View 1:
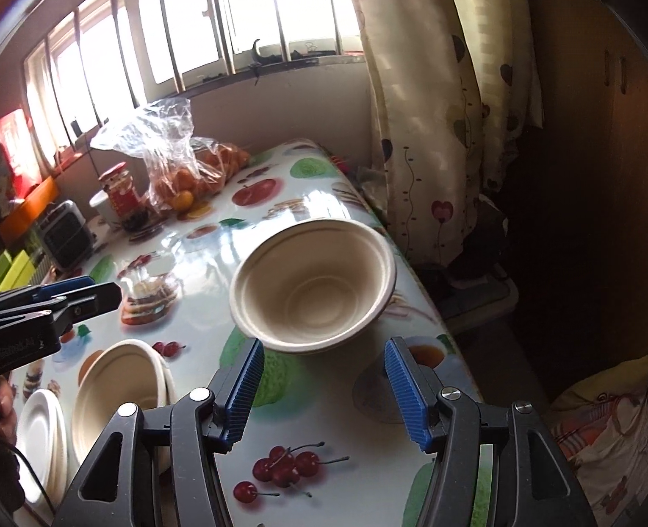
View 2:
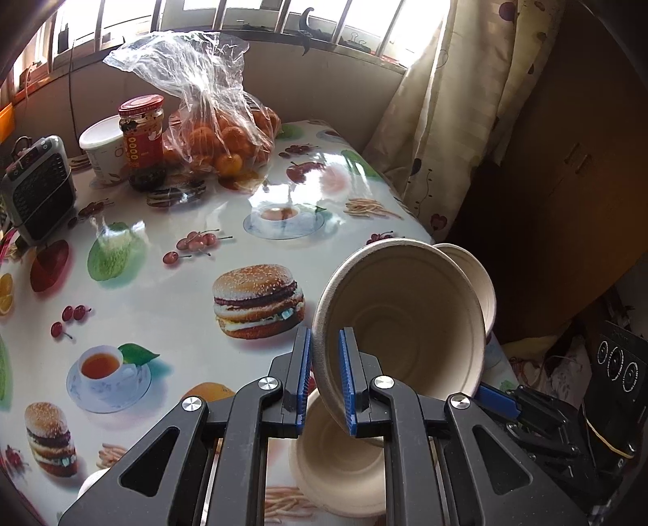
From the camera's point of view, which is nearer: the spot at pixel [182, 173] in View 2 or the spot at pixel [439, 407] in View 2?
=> The spot at pixel [439, 407] in View 2 is closer to the camera.
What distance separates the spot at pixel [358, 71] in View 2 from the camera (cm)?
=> 48.4 cm.
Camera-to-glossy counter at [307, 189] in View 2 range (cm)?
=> 37.4 cm from the camera.
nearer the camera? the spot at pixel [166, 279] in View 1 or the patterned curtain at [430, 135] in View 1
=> I'd say the spot at pixel [166, 279] in View 1.
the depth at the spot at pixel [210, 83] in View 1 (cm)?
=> I'd estimate 49.7 cm.
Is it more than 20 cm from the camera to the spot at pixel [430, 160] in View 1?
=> Yep
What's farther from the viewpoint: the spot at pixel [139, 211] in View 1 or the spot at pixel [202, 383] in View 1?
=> The spot at pixel [139, 211] in View 1 is more distant.
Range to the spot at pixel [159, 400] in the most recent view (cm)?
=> Roughly 16.1 cm from the viewpoint.
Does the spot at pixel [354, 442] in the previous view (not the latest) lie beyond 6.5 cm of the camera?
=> Yep
